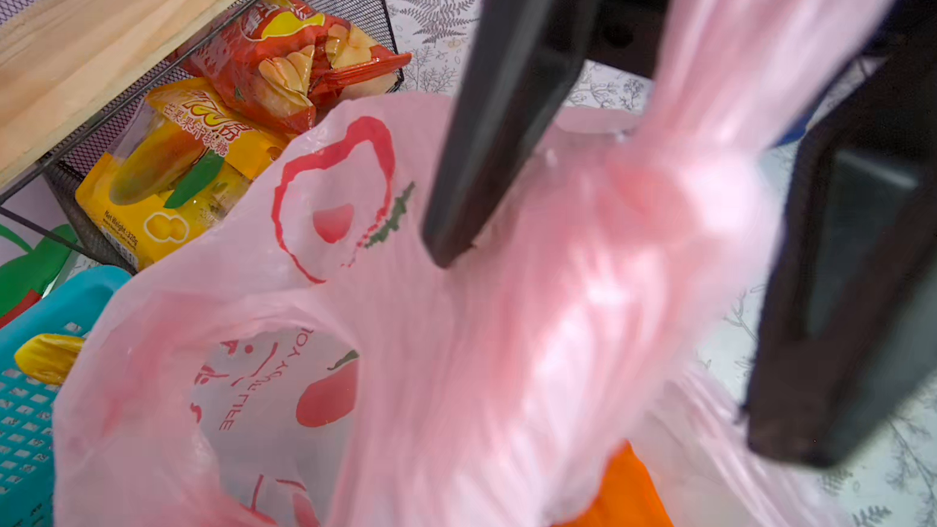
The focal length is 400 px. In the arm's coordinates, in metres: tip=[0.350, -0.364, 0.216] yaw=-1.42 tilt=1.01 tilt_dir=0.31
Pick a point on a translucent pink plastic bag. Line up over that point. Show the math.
Translucent pink plastic bag: at (441, 488)
Going straight down, the gripper lands at: (442, 455)
Offset right in the picture: about 0.013 m
Offset up in the picture: about -0.005 m
Picture right, in the arm's axes = (cos(yaw), sin(yaw)) = (cos(-1.42), sin(-1.42)) = (0.150, -0.989)
Picture up, in the arm's axes = (-sin(yaw), cos(yaw)) = (0.989, 0.150)
Move = offset right * picture right + offset up * picture up = 0.013 * (0.150, -0.989) + (-0.005) * (0.989, 0.150) = (-0.003, -0.014) m
New position = tip + move = (0.350, -0.364) + (-0.003, -0.014) = (0.347, -0.378) m
Distance to move = sqrt((-0.003)^2 + (-0.014)^2) = 0.014 m
Lined up already (within 0.02 m)? 0.014 < 0.02, so yes
